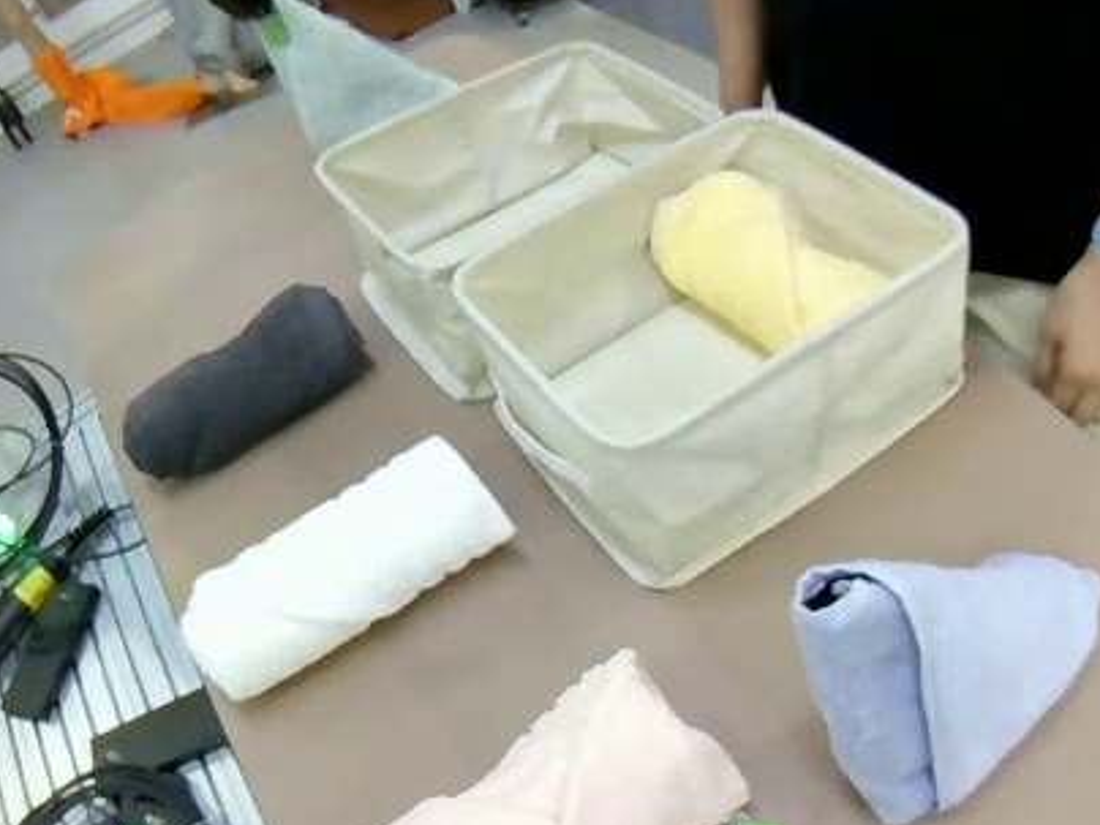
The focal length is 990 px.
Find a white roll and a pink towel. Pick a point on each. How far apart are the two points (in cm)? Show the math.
White roll: pixel (352, 562), depth ≈ 61.6 cm
Pink towel: pixel (611, 782), depth ≈ 47.4 cm
Difference in the image plane ≈ 17.8 cm
Depth difference = 61.6 − 47.4 = 14.2 cm
Total distance = √(difference in the image plane² + depth difference²) = √(17.8² + 14.2²) = 22.8 cm
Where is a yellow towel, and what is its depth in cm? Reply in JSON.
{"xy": [725, 243], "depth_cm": 64.9}
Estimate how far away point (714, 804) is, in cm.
49.3
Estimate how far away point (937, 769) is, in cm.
43.9
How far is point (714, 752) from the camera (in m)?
0.490
